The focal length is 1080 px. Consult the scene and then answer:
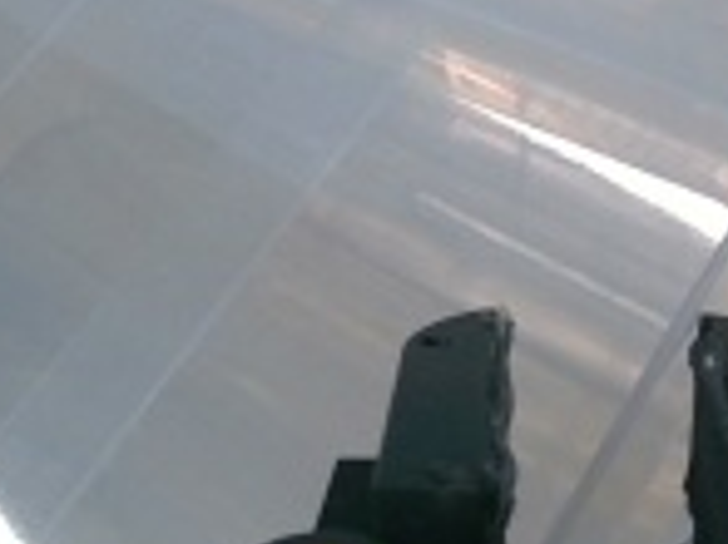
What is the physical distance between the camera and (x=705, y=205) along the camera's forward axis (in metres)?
0.173

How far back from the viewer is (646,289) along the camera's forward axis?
0.174 meters

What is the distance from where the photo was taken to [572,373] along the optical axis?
17.6 cm

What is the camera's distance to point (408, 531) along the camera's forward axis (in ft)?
0.245
